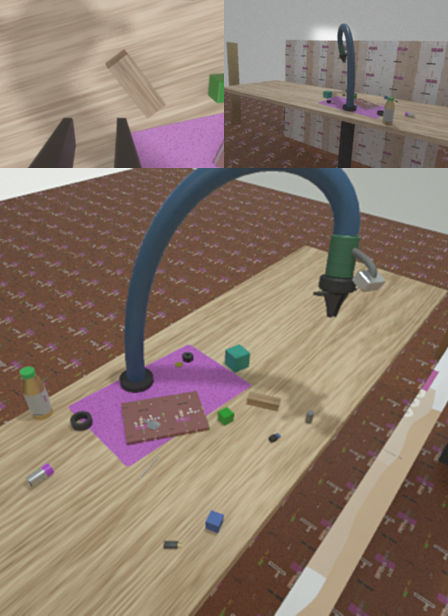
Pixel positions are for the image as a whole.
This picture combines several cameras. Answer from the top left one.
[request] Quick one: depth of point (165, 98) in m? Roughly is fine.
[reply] 0.42 m.
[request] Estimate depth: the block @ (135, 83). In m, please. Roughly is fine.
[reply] 0.38 m.
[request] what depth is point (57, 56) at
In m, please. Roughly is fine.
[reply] 0.38 m.
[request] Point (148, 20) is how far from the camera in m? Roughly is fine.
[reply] 0.38 m.
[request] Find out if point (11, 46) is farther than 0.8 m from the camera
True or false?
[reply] False.
